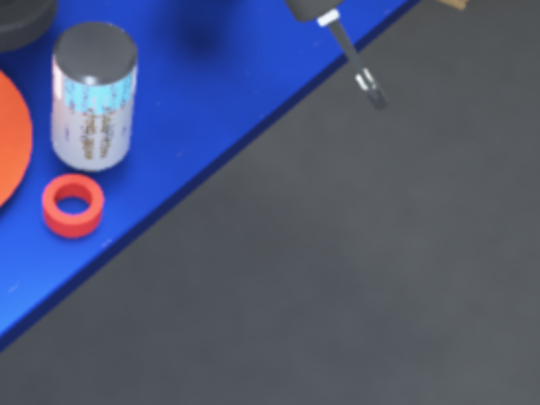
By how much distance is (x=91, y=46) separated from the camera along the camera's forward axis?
2.955ft

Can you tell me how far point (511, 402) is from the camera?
6.306ft

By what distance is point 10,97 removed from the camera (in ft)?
3.261

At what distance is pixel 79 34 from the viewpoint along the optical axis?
906mm
